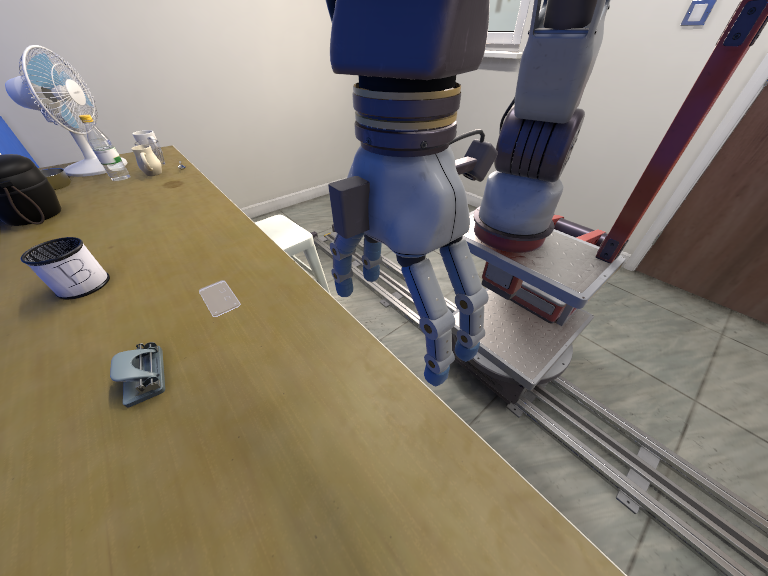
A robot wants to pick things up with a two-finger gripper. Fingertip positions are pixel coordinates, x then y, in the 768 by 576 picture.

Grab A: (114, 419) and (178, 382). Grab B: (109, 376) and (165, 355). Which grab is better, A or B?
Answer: B

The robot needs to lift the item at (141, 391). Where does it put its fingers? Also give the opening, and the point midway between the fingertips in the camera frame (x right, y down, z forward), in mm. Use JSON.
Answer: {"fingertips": [[107, 395], [167, 364]], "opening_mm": 82, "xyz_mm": [-390, 145, 466]}

